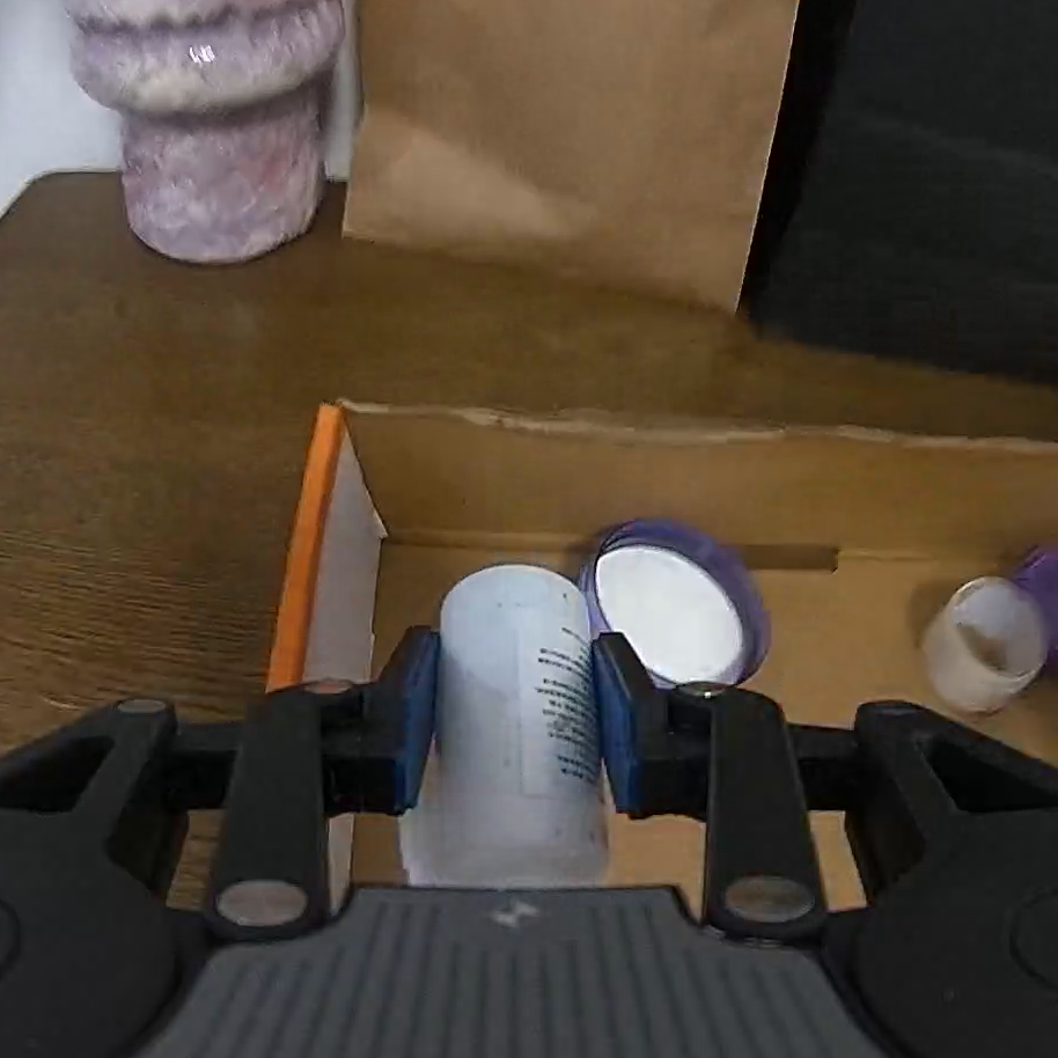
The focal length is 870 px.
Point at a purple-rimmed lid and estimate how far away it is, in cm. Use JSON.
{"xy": [681, 593], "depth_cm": 29.8}
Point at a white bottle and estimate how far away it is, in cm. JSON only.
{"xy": [507, 812], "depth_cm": 11.3}
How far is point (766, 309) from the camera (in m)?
0.41
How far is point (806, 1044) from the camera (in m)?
0.04
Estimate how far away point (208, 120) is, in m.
0.36
